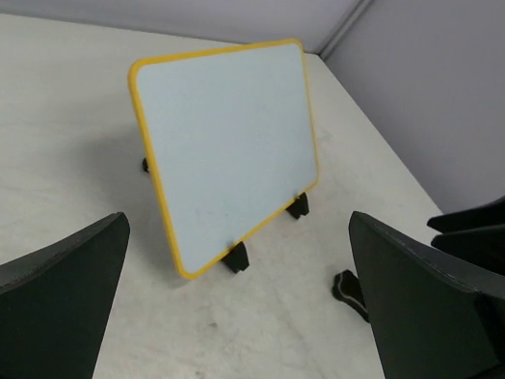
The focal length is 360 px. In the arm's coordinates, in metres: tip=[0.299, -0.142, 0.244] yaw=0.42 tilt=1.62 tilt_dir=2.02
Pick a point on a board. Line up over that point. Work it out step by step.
Board: at (240, 259)
Spot straight below the gripper: (96, 372)
Gap right in the image ~ 0.119 m
Gap up in the image ~ 0.122 m
Image right, in the arm's axes = (cos(yaw), sin(yaw)) = (cos(0.42), sin(0.42)) = (0.913, 0.408)
Image up, in the arm's axes = (-sin(yaw), cos(yaw)) = (-0.408, 0.913)
Move = gap right * image right + gap up * image up = 0.119 * (0.913, 0.408) + 0.122 * (-0.408, 0.913) = (0.059, 0.160) m
New position = tip + move = (0.299, -0.142) + (0.059, 0.160) = (0.358, 0.018) m
Distance to move = sqrt(0.059**2 + 0.160**2) = 0.171 m
Already lined up (within 0.02 m)? 0.171 >= 0.02, so no
